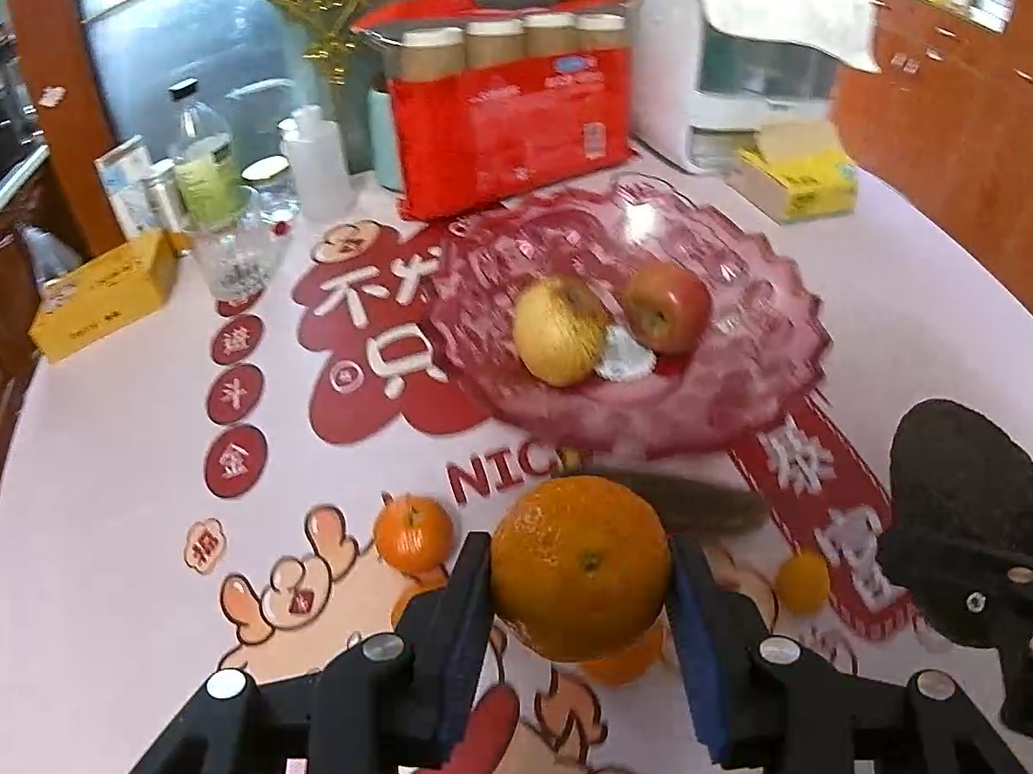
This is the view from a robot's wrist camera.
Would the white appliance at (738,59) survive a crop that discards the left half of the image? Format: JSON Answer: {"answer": "yes"}
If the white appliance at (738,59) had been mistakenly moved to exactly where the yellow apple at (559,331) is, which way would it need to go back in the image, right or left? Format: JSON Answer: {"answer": "right"}
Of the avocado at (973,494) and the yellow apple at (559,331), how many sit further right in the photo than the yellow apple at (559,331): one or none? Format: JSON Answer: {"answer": "one"}
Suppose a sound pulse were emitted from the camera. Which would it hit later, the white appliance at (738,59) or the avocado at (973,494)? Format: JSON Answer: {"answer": "the white appliance"}
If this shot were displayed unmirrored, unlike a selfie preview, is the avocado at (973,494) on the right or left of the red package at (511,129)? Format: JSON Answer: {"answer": "right"}
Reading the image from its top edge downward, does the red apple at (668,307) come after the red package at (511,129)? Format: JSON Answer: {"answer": "yes"}
